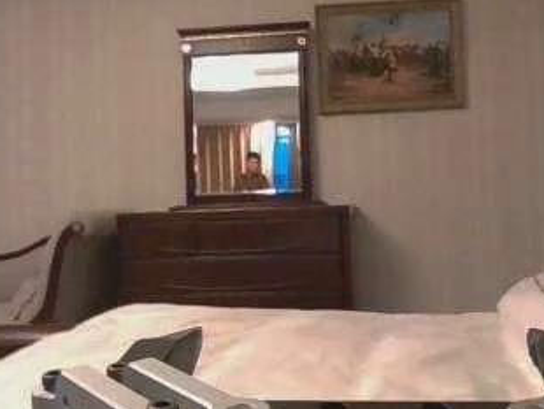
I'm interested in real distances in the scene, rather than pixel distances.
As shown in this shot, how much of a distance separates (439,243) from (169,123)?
5.071 feet

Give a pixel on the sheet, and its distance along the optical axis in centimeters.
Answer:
[360, 350], 126.4 centimeters

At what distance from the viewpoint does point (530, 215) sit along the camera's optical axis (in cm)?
338.4

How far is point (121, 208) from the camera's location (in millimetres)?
3752

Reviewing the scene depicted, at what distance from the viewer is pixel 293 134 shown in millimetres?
3577

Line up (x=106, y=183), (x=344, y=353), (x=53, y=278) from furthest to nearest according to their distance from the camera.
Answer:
(x=106, y=183) > (x=53, y=278) > (x=344, y=353)

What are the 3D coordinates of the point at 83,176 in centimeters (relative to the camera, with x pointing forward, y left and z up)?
(378.7, 99.8, 15.3)

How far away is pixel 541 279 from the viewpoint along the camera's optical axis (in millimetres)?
1625

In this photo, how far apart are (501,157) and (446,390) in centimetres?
268.3

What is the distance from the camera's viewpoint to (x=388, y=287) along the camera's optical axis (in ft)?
11.537

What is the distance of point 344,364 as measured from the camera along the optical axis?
1.166 metres

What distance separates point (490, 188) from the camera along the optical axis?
3421 mm

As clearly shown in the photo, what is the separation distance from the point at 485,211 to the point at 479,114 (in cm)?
49.3

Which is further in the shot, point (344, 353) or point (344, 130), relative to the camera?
point (344, 130)

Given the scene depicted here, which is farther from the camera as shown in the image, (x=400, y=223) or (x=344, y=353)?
(x=400, y=223)

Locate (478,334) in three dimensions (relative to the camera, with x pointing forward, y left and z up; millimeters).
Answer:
(1372, -419, -263)

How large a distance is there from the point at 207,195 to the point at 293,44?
905 mm

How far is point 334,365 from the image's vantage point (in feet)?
3.784
